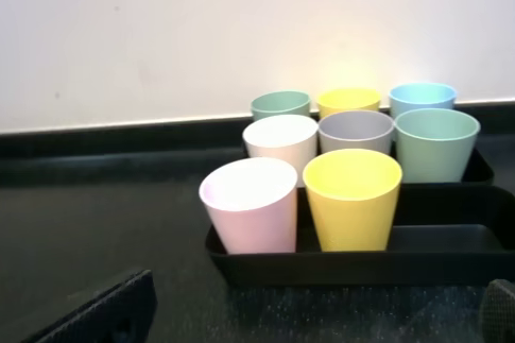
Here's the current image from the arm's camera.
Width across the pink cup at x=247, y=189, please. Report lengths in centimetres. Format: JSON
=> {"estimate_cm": 7.4}
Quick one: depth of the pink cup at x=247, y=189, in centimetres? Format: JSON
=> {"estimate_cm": 33.4}
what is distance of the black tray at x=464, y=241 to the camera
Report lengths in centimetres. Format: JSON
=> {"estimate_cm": 34.5}
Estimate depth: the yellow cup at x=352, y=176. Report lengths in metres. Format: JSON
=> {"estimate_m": 0.337}
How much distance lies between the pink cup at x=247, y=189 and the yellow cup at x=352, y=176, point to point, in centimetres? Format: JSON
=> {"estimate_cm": 10.2}
